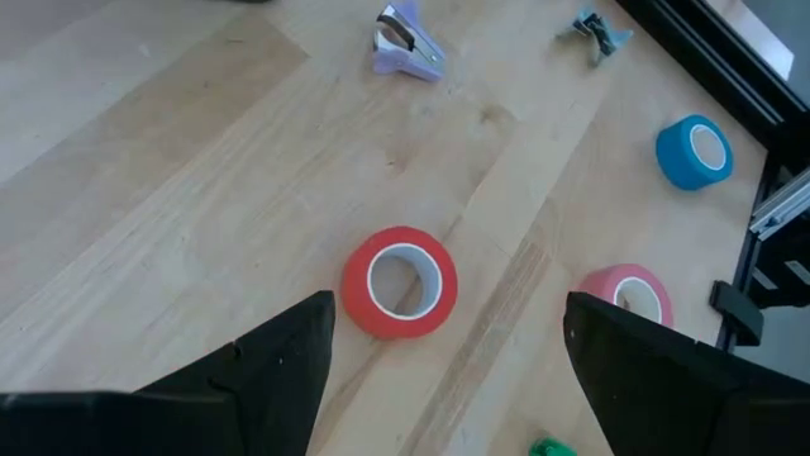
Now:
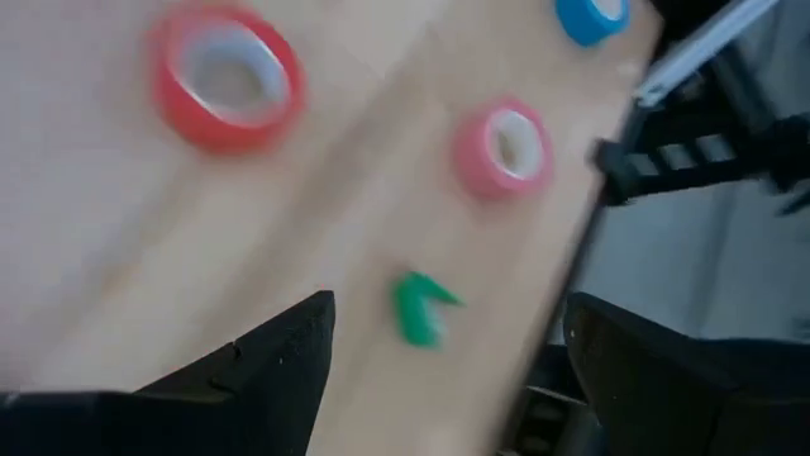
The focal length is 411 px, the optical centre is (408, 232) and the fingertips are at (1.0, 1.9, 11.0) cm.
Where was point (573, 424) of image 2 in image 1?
out of view
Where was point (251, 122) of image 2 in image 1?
[413, 314]
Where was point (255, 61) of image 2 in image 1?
[420, 268]
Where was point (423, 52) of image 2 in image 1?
[542, 224]
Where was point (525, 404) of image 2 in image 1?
out of view
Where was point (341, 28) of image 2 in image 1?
[477, 217]
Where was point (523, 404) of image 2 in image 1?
out of view
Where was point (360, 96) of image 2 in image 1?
[496, 275]
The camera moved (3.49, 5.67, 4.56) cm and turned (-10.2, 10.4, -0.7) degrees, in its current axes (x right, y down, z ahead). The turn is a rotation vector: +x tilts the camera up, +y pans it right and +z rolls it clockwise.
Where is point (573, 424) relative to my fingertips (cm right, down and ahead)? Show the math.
Match in image 1: out of view, so can't triangulate
Depth by eye ≈ 22.5 cm
Right of the camera ≈ 9.2 cm
Down from the camera ≈ 10.7 cm
Offset = (right, down, depth) − fingertips = (9.2, 10.7, 22.5) − (1.0, 1.9, 11.0) = (8.2, 8.8, 11.5) cm
Between the fingers? no
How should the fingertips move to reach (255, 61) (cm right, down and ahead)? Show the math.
Match in image 1: (420, 268)
Lens distortion: small
Without the rotation = (420, 268) rotated by (10.2, -10.4, 0.7) degrees = (345, 194)
Parallax in y = 194 − 61 = 133 px
Pixels from centre = 194 − 232 = -38 px
Depth = (focal length × move down − pixels from centre × move ahead) / parallax = (411 × 5.67 − (-38) × 4.56) / 133 = (2330.37 − (-173.28)) / 133 = 2503.65 / 133 = 18.8 cm
Right of the camera = (x − centre x) × depth / focal length = (255 − 408) × 18.8 / 411 = -7.0 cm
Down from the camera = (y − centre y) × depth / focal length = (61 − 232) × 18.8 / 411 = -7.8 cm
Offset = (right, down, depth) − fingertips = (-7.0, -7.8, 18.8) − (1.0, 1.9, 11.0) = (-8.0, -9.7, 7.8) cm
Between the fingers? no
